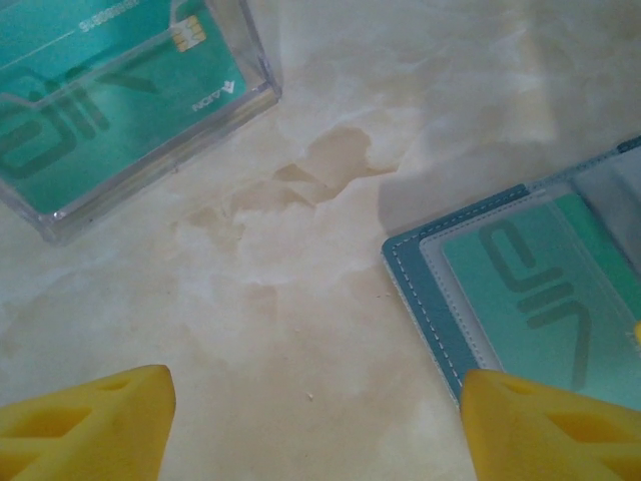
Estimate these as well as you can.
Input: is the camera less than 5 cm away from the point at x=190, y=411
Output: No
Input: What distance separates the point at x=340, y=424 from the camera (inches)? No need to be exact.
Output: About 5 in
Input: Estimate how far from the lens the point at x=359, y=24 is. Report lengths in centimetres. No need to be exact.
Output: About 18 cm
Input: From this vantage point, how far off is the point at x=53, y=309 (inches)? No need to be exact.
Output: About 5 in
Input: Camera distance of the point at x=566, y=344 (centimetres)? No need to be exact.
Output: About 12 cm
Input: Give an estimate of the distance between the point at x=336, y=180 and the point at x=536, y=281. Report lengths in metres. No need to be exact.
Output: About 0.08 m
